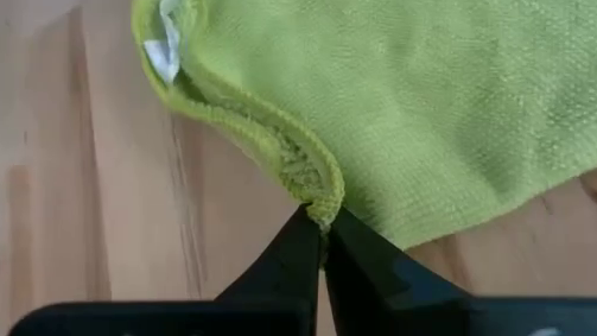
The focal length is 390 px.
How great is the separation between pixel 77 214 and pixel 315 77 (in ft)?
0.39

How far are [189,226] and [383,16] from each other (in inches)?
4.05

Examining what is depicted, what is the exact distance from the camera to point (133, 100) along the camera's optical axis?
165 mm

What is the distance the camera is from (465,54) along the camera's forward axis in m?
0.12

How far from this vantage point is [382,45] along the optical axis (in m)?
0.13

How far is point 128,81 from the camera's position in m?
0.17

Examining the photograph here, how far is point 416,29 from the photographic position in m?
0.13

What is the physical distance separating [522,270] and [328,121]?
70 millimetres

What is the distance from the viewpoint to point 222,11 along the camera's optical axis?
151 millimetres

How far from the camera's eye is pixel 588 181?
0.11m

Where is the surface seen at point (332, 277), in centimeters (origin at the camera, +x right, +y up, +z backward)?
(0.8, -2.5, -8.9)

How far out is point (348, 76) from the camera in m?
0.13

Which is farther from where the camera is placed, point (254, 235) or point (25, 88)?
point (25, 88)

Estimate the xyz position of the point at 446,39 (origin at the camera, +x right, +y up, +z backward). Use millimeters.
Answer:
(47, 40, -122)

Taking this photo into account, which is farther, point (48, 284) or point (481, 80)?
point (48, 284)

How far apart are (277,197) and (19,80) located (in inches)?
6.42

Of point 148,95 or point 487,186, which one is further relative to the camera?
point 148,95
